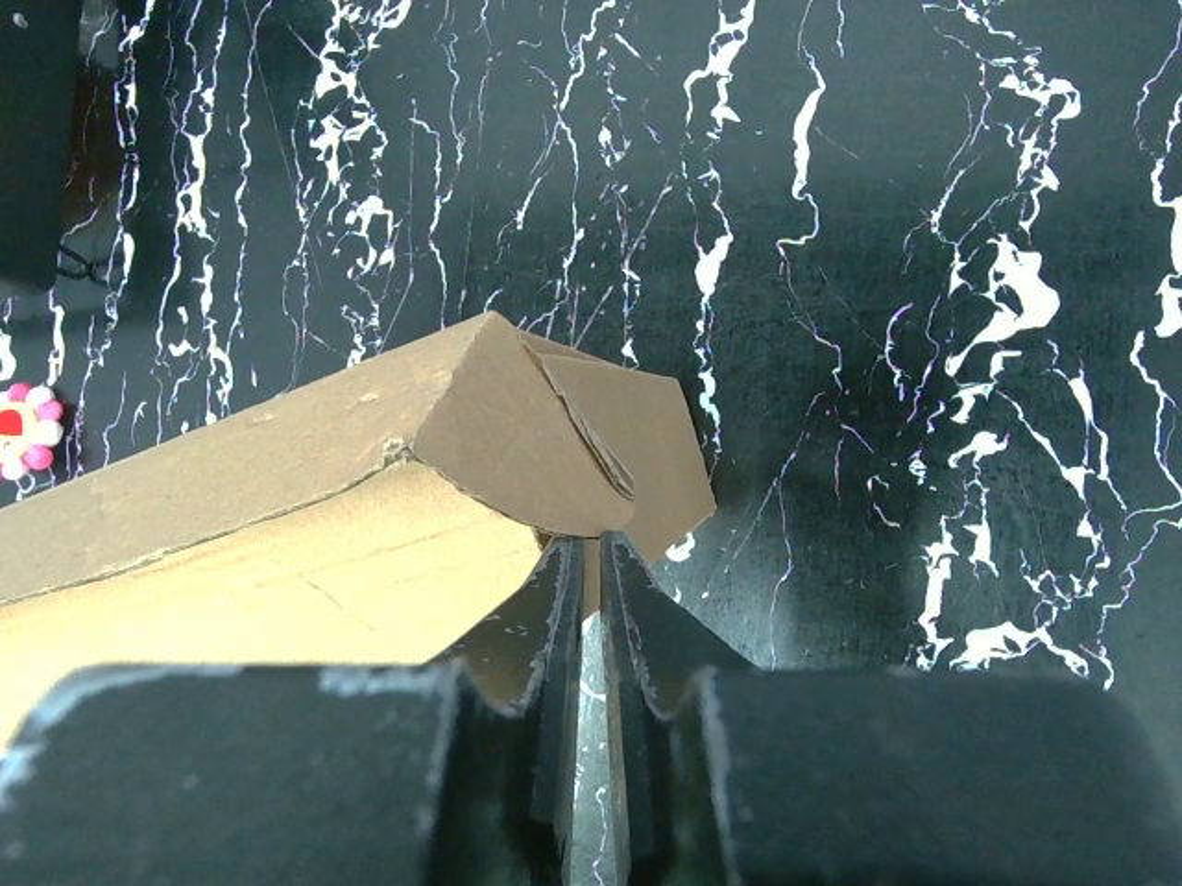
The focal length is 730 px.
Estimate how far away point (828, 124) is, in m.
0.31
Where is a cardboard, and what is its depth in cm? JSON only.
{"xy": [403, 451], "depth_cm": 12.3}
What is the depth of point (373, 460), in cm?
12.6
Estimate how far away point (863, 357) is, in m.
0.30
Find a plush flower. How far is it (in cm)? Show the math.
Pixel: (30, 410)
Edge pixels: (32, 386), (32, 469)
Size in the image = 469 - 386 = 83 px
True size ~ 5.4 cm
Depth = focal length * true size / size in the image = 730 * 5.4 / 83 = 47.5 cm
